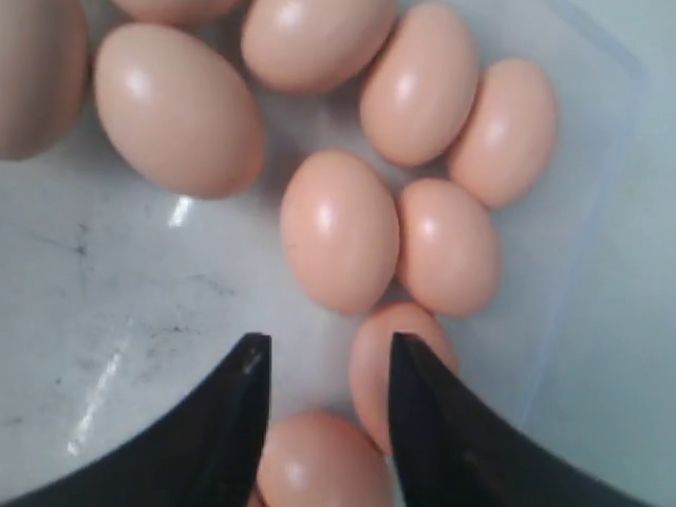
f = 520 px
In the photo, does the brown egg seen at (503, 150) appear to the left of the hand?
nope
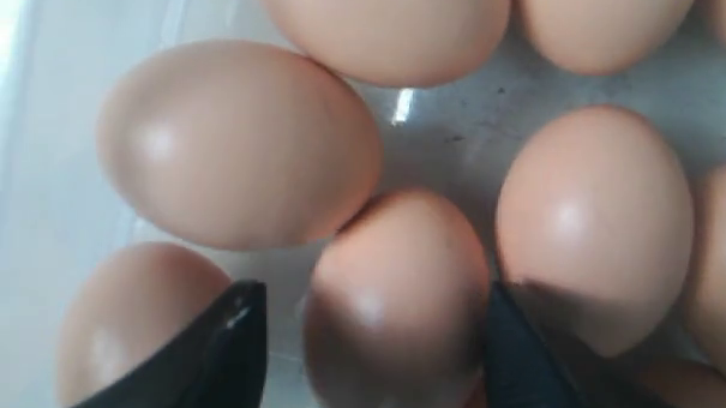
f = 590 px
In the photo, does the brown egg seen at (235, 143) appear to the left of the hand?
yep
